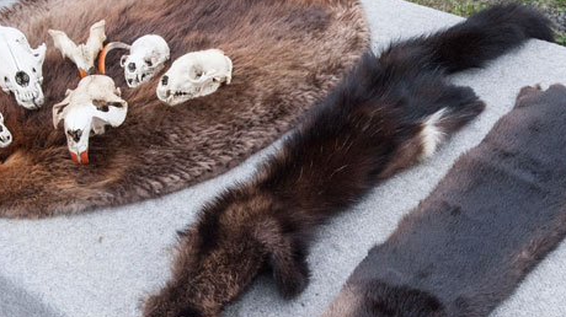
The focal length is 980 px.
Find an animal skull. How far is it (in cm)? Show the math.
Position in the image: (89, 113)
Edges: (69, 152), (111, 79)
Apparent size = sqrt((111 - 69)^2 + (152 - 79)^2) = 84 px
Real size ≈ 12.3 cm
Distance from the camera = focal length * real size / apparent size = 980 * 12.3 / 84 = 143.5 cm
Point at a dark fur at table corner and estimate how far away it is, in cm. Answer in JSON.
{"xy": [453, 262], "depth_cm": 120.8}
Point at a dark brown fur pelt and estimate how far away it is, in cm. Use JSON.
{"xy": [321, 182], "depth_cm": 135.6}
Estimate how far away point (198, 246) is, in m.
1.275
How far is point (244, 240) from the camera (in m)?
1.262
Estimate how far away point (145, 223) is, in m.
1.409
